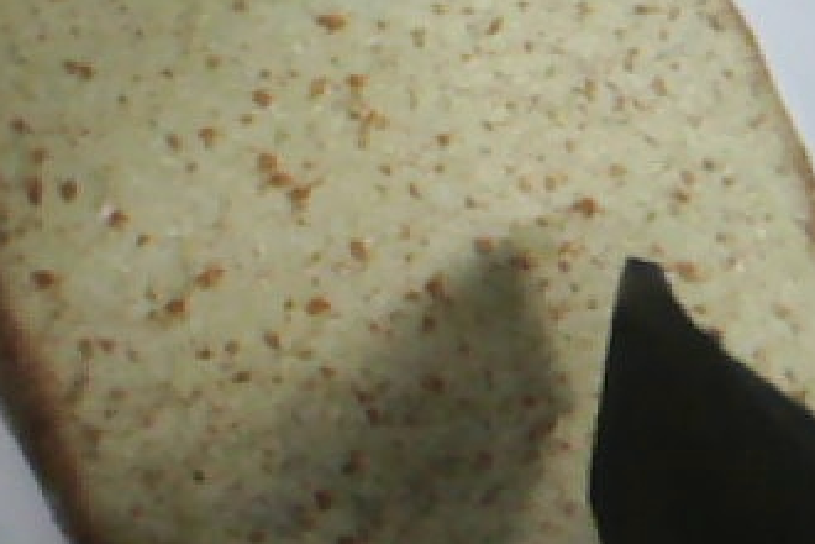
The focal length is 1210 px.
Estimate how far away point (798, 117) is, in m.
0.204
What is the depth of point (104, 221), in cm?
13.8
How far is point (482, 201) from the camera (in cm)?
14.7
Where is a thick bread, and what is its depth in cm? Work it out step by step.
Pixel: (309, 68)
Opposite edges: (32, 458), (759, 62)
Size in the image = sqrt((759 - 32)**2 + (458 - 62)**2) = 828 px
Real size ~ 10.6 cm
Distance = focal length * real size / size in the image = 1210 * 10.6 / 828 = 15.5 cm
